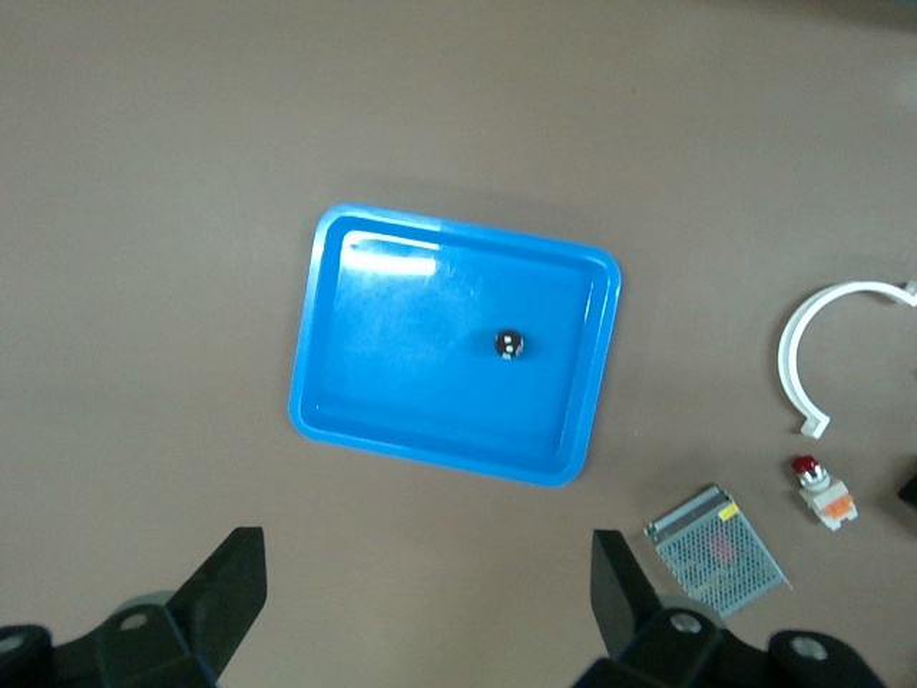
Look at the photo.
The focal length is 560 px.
The blue tray is approximately 33.3 centimetres in width.
The distance from the camera to the blue tray is 63.9 centimetres.
The estimated depth of the white curved bracket from the camera is 60.1 centimetres.
